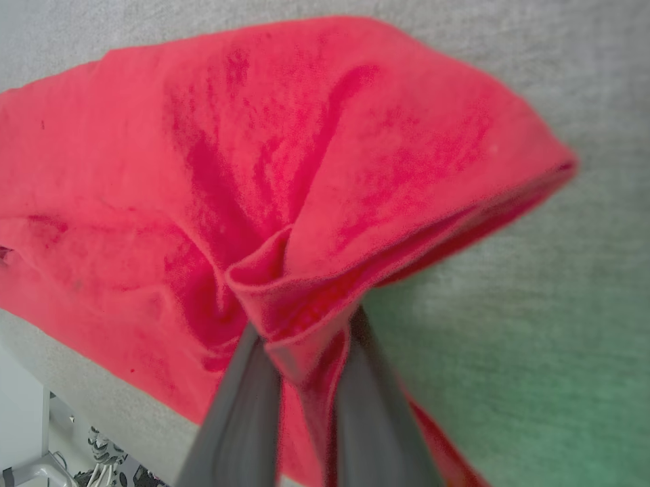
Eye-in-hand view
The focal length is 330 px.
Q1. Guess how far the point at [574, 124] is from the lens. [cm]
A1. 7.5

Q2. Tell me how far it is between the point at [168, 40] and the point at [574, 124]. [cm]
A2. 14.5

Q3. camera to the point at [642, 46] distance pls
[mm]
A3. 68

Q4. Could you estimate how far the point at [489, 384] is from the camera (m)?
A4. 0.089

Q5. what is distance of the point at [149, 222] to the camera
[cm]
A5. 14.1

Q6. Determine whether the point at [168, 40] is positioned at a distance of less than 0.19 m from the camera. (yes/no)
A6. yes

